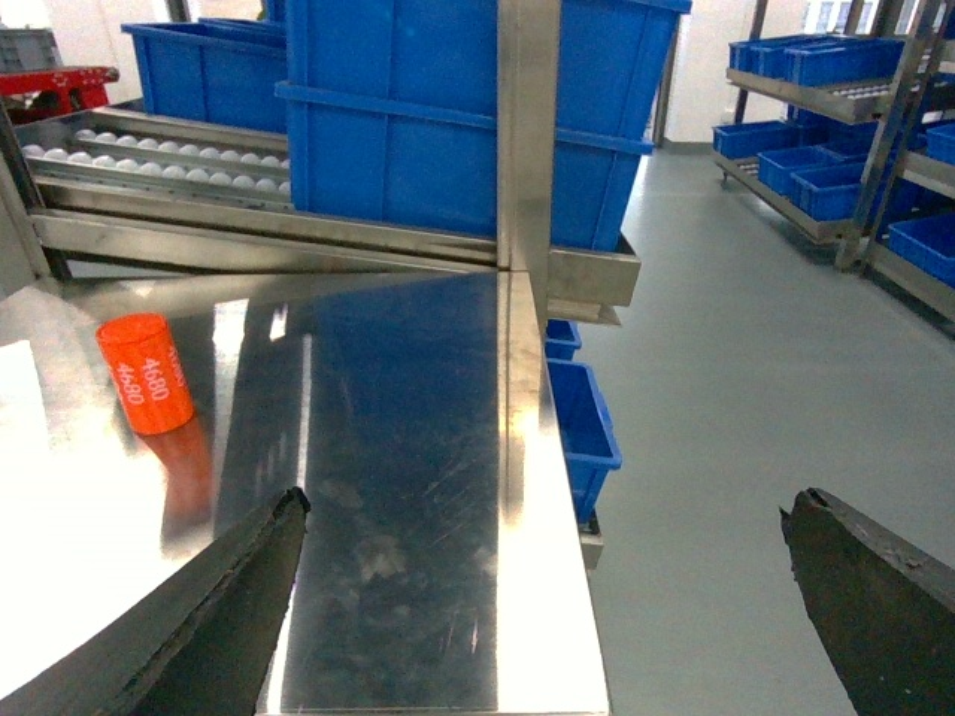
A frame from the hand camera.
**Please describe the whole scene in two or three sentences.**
A shiny metal table with a dark, reflective surface fills the left and centre of the view, and an orange cylinder stands on it. Behind and beside the table are metal racks holding blue plastic bins, with a plain grey floor to the right. Two dark gripper fingers reach in from the lower part of the view.

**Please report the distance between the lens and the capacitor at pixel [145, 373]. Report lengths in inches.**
17.1

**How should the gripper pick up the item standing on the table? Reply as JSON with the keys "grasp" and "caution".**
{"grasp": "Close the two fingers on opposite sides of the upright item, around the middle of its body", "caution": "Use gentle force and lift straight up so it does not tip over or get dented"}

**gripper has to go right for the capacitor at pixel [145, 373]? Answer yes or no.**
No

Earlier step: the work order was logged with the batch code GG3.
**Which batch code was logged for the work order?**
The batch code logged was GG3.

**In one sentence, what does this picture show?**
It shows a gripper's view of an orange cylinder on a shiny table in a room with metal racks and blue bins.

